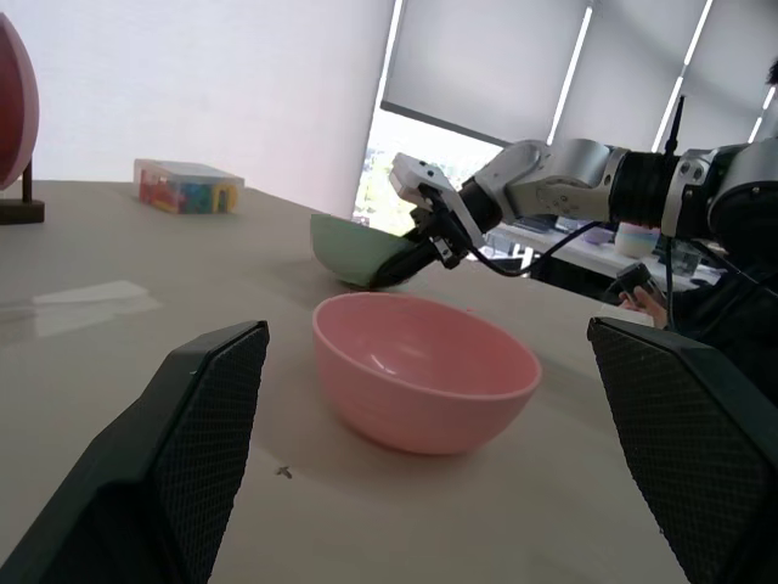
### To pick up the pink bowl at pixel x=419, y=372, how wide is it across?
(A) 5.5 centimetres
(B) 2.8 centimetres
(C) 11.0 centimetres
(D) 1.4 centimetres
C

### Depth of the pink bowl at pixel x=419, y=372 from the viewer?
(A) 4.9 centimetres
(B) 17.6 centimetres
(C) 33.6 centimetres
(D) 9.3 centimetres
C

